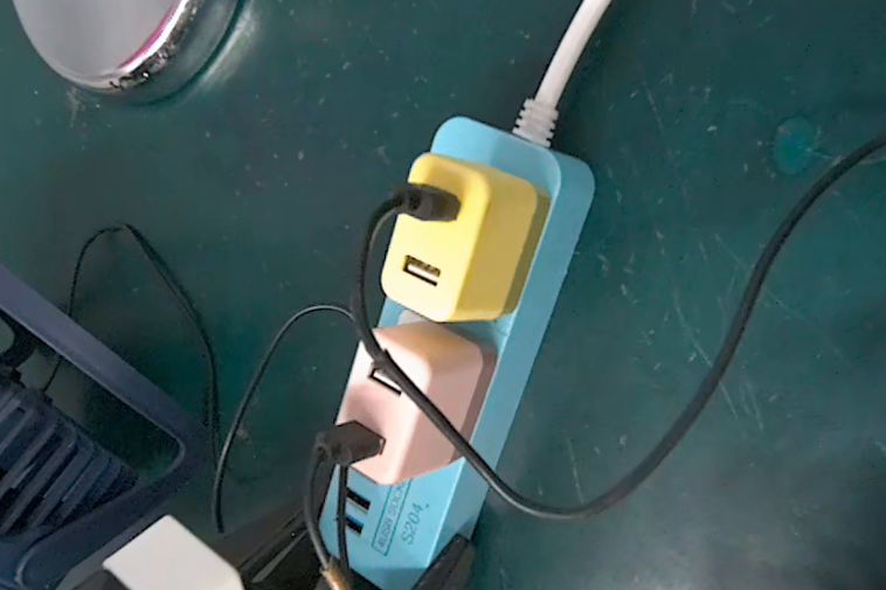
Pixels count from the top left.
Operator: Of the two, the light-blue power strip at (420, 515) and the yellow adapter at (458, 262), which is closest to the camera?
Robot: the yellow adapter
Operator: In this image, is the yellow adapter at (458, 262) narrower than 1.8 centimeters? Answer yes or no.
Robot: no
